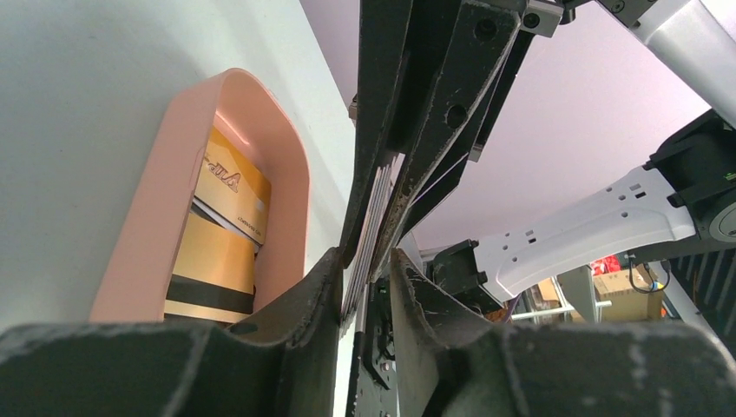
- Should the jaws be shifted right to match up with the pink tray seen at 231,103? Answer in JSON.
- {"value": false}
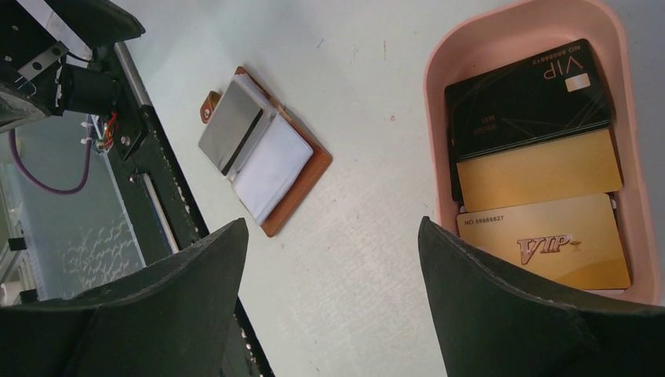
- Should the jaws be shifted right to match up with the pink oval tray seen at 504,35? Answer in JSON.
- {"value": true}
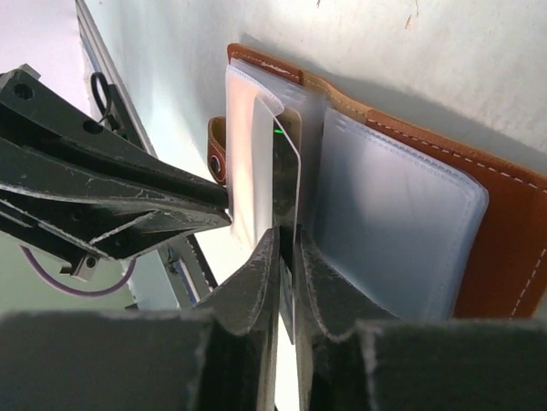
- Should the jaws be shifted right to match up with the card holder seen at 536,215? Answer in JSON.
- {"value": true}
